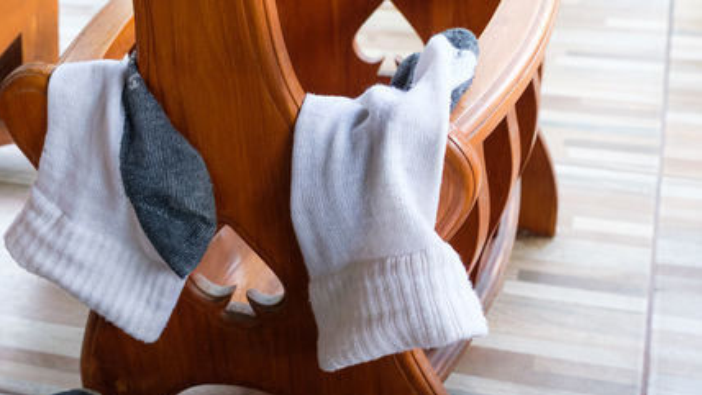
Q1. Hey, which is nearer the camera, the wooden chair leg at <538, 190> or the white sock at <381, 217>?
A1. white sock

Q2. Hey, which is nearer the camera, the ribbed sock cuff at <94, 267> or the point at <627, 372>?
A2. ribbed sock cuff at <94, 267>

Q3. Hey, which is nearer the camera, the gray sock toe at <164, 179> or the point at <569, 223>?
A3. gray sock toe at <164, 179>

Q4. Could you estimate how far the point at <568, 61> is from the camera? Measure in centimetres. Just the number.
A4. 152

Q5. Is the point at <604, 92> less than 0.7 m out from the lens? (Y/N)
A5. N

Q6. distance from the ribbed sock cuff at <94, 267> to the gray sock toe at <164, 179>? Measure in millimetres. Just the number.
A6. 65

